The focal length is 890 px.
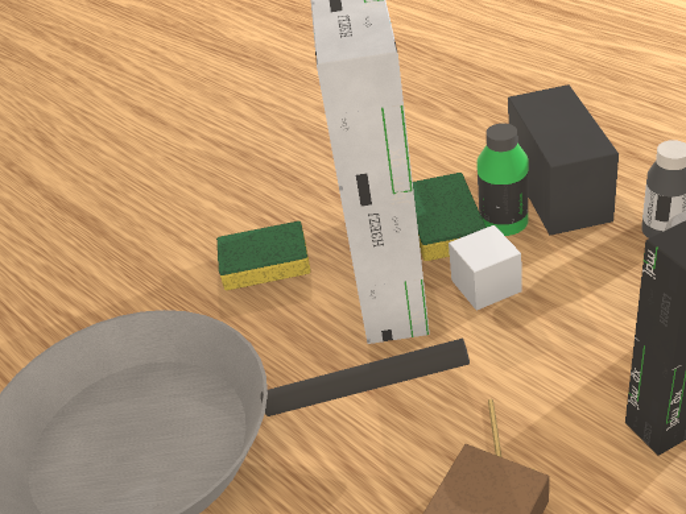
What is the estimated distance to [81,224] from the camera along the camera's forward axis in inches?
40.28

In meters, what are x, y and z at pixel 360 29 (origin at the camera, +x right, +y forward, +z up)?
(0.013, 0.661, 0.168)

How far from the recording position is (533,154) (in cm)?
88.9

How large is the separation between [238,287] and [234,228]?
0.10 metres

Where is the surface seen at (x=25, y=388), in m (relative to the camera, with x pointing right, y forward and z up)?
(-0.277, 0.788, -0.115)

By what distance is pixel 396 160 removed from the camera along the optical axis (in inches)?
27.00

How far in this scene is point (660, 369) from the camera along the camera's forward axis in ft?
2.05

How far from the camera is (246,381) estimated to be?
77.4 cm

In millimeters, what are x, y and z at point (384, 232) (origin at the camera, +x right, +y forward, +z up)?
(34, 731, 20)

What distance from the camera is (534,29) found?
1.22 metres

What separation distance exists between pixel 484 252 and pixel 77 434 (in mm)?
397

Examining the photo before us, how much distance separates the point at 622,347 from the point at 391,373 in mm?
217

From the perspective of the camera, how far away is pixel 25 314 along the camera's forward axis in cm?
91.8

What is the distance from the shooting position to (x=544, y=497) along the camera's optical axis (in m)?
0.65

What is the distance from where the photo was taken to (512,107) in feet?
3.06

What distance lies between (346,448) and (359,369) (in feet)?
0.23
